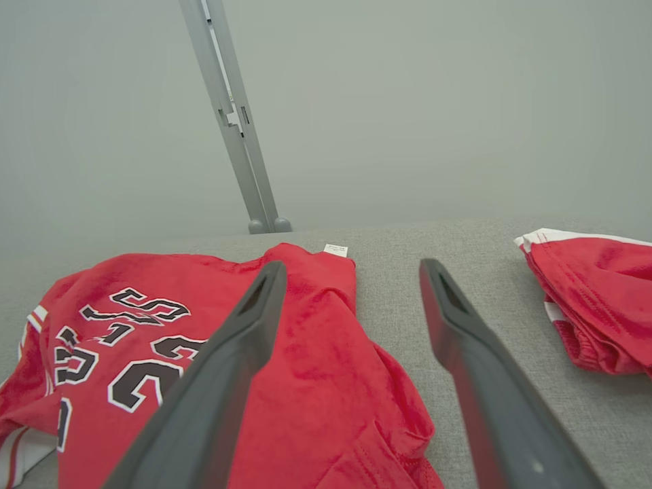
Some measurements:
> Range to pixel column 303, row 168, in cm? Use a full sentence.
Relative to the camera, pixel column 303, row 168 sits at a depth of 76.5 centimetres.
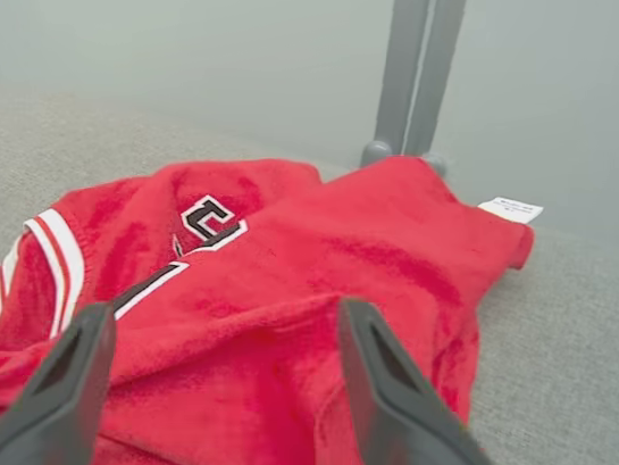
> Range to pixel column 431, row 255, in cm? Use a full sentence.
Relative to the camera, pixel column 431, row 255 sits at a depth of 27.8 centimetres.
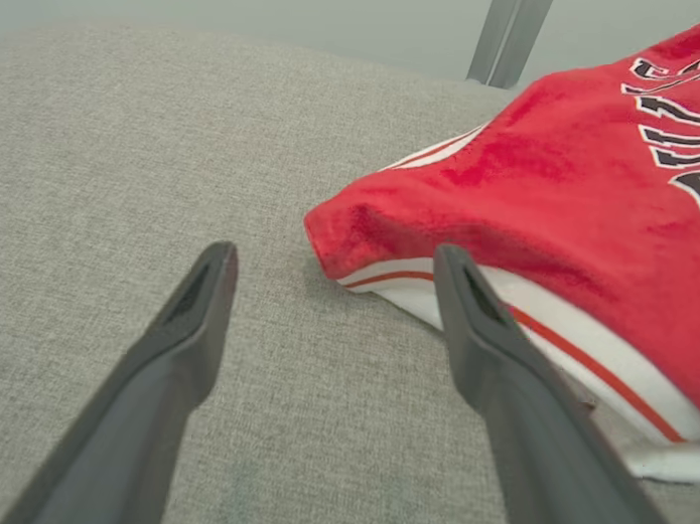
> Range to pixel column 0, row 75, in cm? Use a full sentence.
Relative to the camera, pixel column 0, row 75 sits at a depth of 30.2 centimetres.
